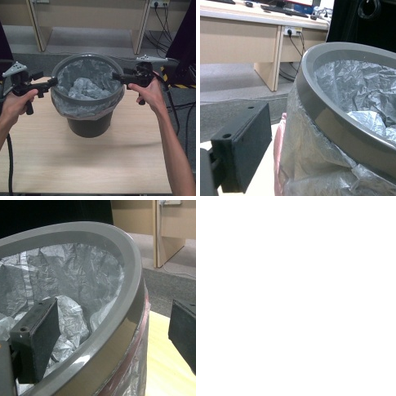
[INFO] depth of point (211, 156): 0.07 m.
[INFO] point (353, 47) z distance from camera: 0.25 m.
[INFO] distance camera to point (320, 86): 0.21 m.
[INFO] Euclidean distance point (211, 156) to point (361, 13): 1.46 m.
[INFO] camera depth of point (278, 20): 1.48 m.
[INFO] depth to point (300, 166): 0.14 m.
